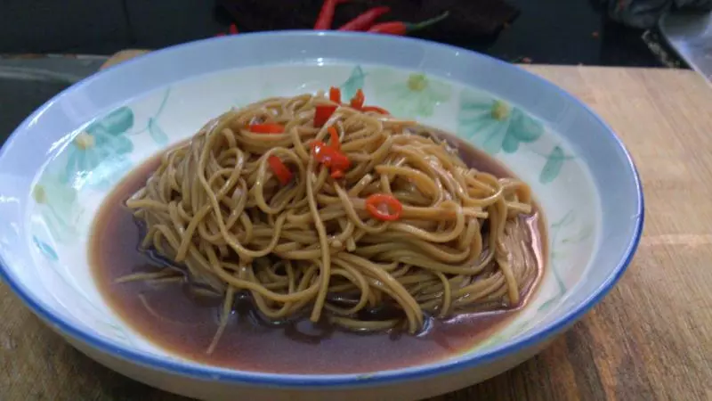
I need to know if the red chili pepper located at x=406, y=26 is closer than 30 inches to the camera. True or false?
True.
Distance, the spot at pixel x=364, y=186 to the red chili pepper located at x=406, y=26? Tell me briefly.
Around 8.9 inches, point to point.
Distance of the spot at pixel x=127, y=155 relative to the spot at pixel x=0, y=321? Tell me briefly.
Roughly 3.1 inches.
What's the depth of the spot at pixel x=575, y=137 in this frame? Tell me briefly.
Around 11.9 inches.
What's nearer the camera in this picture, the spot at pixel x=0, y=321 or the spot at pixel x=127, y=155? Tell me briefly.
The closer one is the spot at pixel x=0, y=321.
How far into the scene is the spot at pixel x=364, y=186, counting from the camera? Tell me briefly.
11.1 inches.
